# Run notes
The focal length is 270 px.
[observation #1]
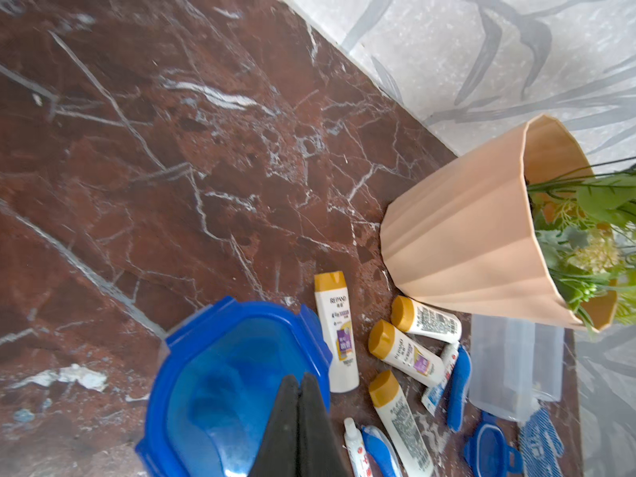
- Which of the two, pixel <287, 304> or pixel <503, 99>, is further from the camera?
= pixel <503, 99>
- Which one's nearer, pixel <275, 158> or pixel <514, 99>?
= pixel <275, 158>
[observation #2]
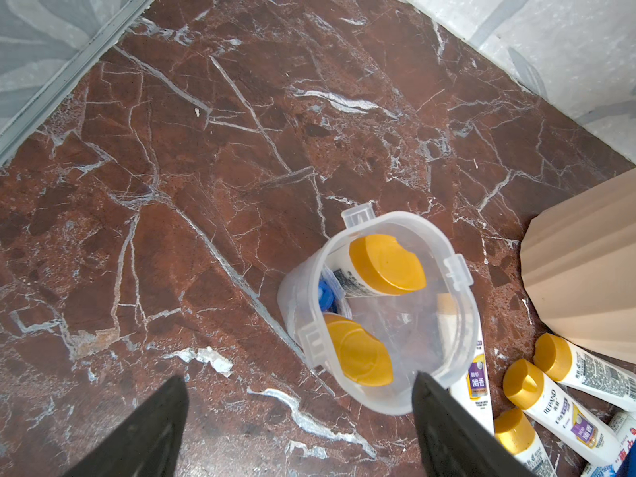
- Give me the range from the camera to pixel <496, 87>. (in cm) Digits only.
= 38.6
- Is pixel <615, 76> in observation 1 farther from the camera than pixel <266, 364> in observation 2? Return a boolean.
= true
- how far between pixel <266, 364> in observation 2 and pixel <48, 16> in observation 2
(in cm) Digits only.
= 36.9
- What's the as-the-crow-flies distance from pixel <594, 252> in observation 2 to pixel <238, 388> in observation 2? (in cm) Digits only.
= 32.6
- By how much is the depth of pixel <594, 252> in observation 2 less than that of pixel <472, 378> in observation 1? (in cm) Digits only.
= 18.9
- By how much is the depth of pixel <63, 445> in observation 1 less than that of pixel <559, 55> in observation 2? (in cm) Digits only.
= 21.3
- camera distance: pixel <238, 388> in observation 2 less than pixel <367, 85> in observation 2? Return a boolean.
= true
